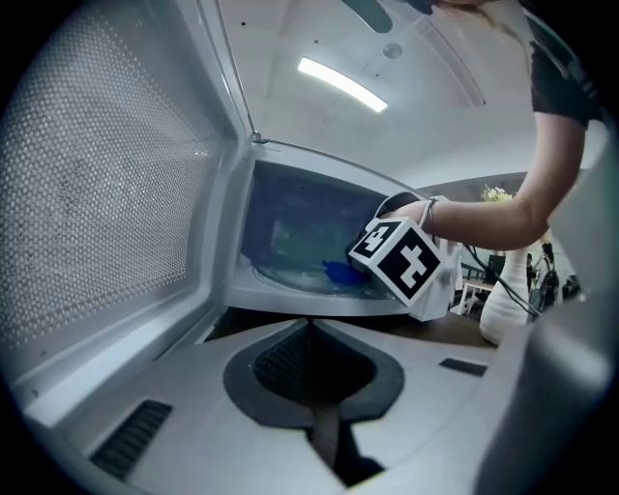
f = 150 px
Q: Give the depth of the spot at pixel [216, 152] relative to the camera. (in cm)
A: 10.7cm
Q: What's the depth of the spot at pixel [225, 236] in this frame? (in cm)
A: 15.5cm
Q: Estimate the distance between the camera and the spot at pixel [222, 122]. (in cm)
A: 9.2cm
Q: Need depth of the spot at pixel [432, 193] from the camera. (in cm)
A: 212.5cm
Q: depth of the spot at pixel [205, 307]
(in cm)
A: 12.2cm
